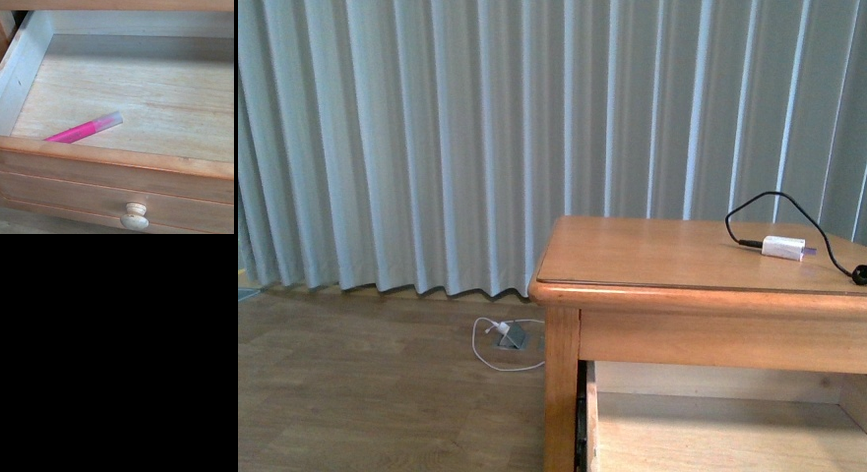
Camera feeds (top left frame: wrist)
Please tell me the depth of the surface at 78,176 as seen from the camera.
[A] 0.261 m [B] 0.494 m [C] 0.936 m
[A]
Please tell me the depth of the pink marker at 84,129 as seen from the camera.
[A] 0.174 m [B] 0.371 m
[B]
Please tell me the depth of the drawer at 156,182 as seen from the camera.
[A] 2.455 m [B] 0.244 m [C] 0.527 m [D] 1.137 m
[B]
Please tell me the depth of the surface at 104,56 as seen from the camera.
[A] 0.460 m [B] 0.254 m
[A]
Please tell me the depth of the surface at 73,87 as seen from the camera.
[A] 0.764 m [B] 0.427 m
[B]
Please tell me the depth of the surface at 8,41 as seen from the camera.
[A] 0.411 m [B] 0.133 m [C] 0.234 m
[A]
